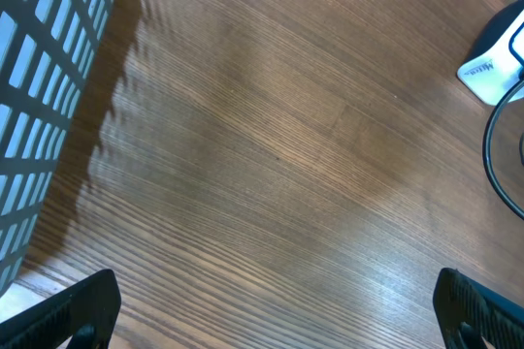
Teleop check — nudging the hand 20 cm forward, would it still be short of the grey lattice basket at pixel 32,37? no
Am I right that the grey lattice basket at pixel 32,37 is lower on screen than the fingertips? no
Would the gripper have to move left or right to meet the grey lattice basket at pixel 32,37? left
